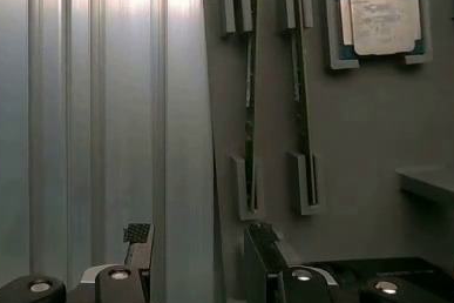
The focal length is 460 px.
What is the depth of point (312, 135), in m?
0.292
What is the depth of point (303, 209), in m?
0.272
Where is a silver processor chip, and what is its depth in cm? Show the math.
Pixel: (379, 13)
Edge pixels: (342, 22), (419, 15)
Size in the image = sqrt((419 - 342)^2 + (22 - 15)^2) = 77 px
Physical size ≈ 4.8 cm
Distance = focal length * physical size / size in the image = 460 * 4.8 / 77 = 28.7 cm
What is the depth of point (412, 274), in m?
0.245
